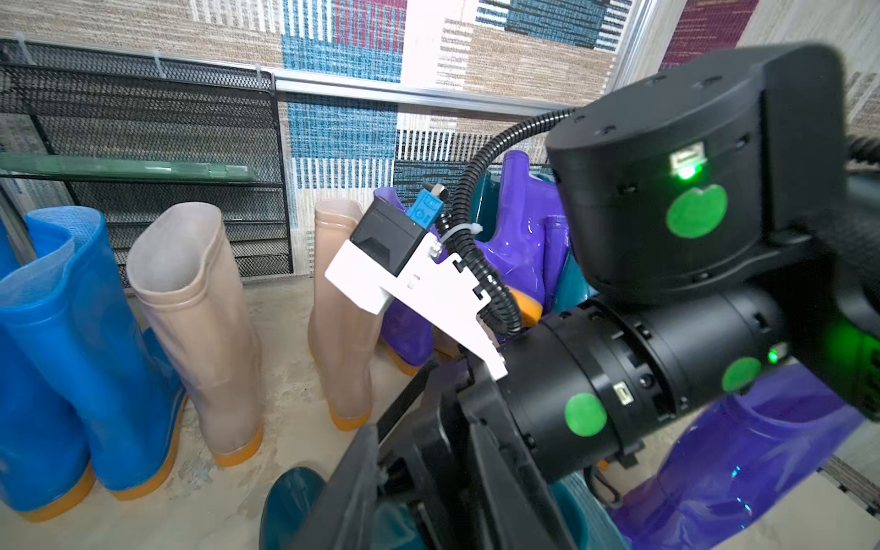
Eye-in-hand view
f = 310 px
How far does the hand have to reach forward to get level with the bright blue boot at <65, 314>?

Around 11.7 cm

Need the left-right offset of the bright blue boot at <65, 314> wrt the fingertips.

Left: 25.4 cm

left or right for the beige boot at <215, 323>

Left

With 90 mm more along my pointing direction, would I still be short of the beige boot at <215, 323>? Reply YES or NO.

YES

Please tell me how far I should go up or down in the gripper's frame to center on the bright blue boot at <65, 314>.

Down: 3.8 cm

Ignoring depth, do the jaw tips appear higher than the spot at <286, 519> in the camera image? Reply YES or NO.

YES

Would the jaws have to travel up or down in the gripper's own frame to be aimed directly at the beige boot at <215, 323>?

Down

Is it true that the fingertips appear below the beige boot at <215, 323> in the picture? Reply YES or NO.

YES

